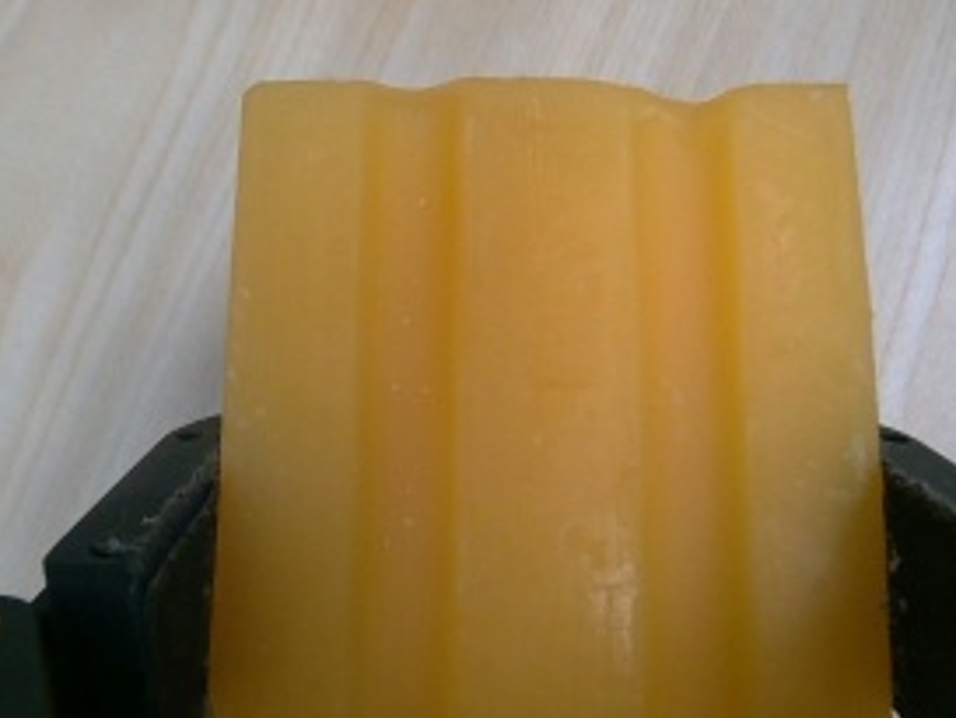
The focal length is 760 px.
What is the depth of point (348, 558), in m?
0.076
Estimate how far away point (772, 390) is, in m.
0.078
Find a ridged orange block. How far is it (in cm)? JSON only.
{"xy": [551, 576], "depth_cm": 7.5}
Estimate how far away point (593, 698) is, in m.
0.073
